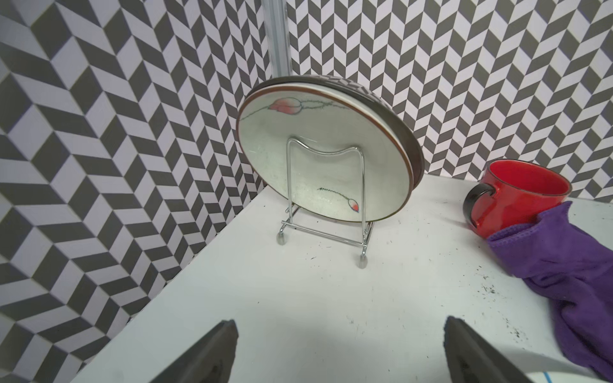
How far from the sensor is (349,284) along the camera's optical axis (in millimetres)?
258

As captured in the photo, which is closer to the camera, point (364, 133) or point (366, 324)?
point (364, 133)

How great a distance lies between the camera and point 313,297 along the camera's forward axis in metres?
0.246

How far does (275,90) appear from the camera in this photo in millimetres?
162

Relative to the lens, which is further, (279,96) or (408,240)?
(408,240)

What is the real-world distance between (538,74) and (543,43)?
38 mm

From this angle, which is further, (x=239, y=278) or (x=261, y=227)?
(x=261, y=227)

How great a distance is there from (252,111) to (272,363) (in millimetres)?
216

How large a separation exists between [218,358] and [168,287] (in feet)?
0.803

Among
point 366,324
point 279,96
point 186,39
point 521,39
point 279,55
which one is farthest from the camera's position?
point 279,55

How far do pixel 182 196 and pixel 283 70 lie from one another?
11.64 inches

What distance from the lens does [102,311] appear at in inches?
9.44

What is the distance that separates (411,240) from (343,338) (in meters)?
0.163

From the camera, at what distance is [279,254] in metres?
0.294

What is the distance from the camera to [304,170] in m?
0.240

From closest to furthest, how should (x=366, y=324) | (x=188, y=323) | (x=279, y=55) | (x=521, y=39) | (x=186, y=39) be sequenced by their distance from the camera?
(x=188, y=323) → (x=366, y=324) → (x=186, y=39) → (x=521, y=39) → (x=279, y=55)

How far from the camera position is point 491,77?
349 mm

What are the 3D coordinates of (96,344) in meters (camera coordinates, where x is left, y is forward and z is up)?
(0.247, 0.240, -0.153)

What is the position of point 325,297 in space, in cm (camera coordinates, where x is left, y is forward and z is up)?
(-1.1, 24.5, -10.6)

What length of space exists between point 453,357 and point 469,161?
1.474 feet

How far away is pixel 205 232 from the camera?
1.165 ft

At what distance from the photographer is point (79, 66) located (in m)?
0.183

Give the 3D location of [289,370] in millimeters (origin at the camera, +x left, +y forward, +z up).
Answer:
(24, 192, -145)
